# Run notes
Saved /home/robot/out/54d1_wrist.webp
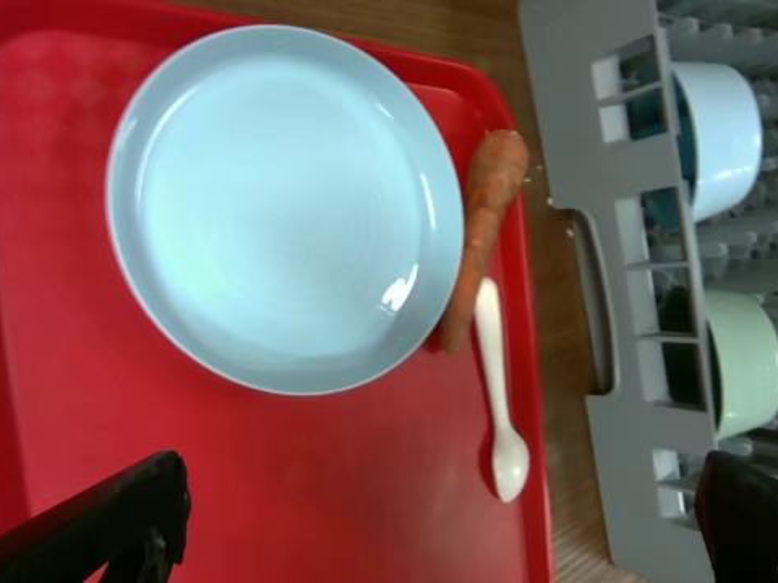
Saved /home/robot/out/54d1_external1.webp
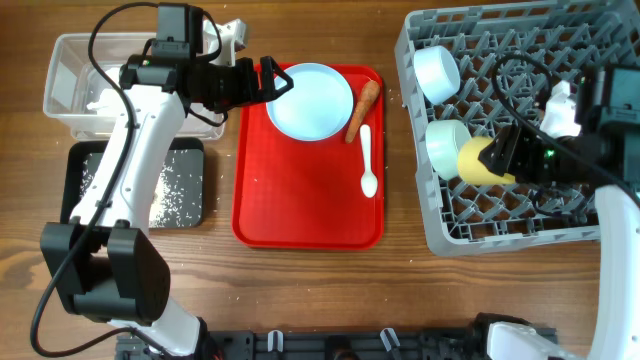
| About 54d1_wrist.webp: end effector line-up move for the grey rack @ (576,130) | right: 0.092 m, then up: 0.011 m |
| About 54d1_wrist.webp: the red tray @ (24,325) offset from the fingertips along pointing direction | 0.113 m |
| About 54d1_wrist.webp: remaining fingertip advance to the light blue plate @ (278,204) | 0.193 m |
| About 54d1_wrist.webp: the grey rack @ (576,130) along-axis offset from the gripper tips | 0.318 m |
